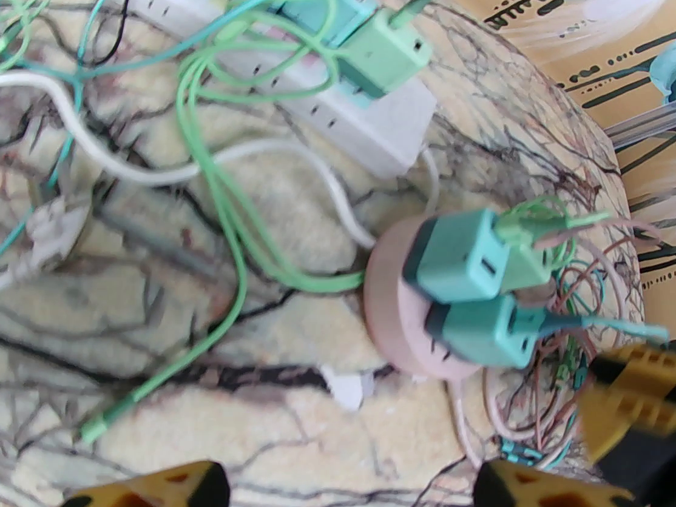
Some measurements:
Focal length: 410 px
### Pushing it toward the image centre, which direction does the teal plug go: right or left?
left

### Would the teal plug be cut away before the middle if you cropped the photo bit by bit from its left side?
no

